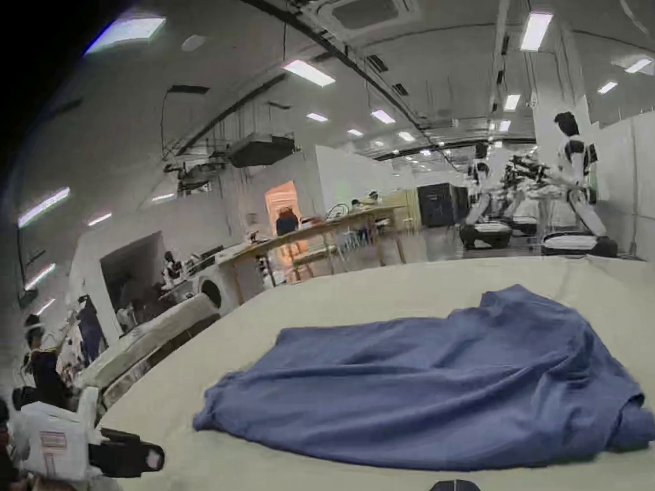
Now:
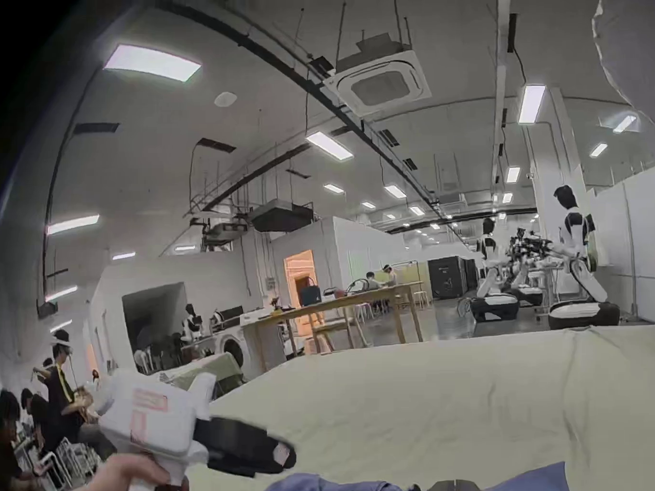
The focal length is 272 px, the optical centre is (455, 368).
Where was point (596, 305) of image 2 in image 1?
[594, 238]
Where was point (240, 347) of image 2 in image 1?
[216, 286]
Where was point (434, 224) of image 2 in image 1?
[424, 151]
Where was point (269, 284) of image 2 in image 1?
[250, 219]
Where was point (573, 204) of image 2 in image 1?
[575, 132]
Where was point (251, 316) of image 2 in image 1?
[227, 253]
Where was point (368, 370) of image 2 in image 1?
[336, 296]
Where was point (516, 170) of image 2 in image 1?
[515, 97]
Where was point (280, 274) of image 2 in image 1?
[262, 208]
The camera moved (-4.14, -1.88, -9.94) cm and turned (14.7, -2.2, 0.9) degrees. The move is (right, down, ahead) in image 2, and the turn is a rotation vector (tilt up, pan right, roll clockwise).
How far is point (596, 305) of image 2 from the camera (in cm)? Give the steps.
In image 1: (594, 238)
Lens distortion: too large to triangulate
Depth ≈ 229.8 cm
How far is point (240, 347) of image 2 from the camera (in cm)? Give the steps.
In image 1: (216, 286)
Lens distortion: too large to triangulate
Depth ≈ 225.7 cm
